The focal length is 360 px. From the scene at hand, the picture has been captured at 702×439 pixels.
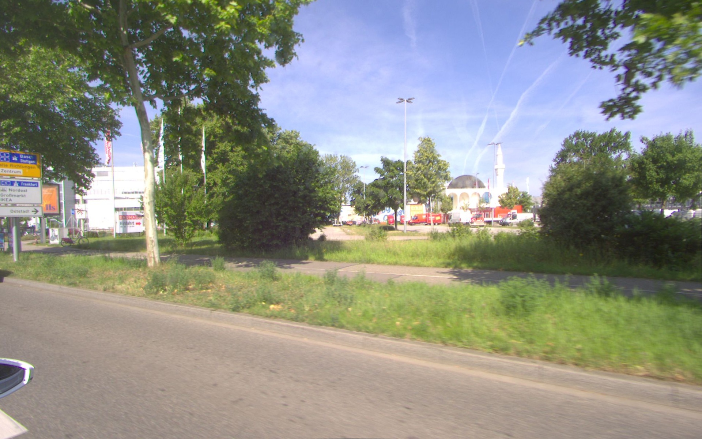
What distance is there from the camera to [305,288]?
755 centimetres

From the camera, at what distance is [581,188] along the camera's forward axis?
1155 centimetres

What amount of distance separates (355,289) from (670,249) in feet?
29.4

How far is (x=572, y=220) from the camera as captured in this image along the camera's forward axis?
37.2ft

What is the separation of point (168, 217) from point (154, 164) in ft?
43.6

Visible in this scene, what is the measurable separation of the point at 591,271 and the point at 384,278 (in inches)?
230

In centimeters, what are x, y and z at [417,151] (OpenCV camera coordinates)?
(415, -451, 2246)

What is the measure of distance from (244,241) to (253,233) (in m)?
1.83

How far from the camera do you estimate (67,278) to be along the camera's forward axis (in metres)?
9.97

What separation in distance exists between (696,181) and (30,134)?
4058 cm

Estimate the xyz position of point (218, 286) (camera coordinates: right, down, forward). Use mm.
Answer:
(-3105, 1355, 8376)

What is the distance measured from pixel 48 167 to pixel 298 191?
13737mm

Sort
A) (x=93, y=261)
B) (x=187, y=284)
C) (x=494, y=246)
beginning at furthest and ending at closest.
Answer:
(x=93, y=261) → (x=494, y=246) → (x=187, y=284)

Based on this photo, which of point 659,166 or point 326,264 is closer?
point 326,264

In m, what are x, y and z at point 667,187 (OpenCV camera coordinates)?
(22.74, -2.65, 25.78)

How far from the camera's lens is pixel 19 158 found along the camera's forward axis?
1653 cm

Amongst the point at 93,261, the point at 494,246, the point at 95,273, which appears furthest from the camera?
the point at 93,261

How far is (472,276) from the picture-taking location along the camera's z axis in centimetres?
1005

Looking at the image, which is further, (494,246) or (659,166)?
(659,166)

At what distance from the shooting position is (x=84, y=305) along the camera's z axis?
24.5ft

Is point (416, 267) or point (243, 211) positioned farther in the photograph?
point (243, 211)

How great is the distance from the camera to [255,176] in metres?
16.4

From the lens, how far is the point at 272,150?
44.5 feet
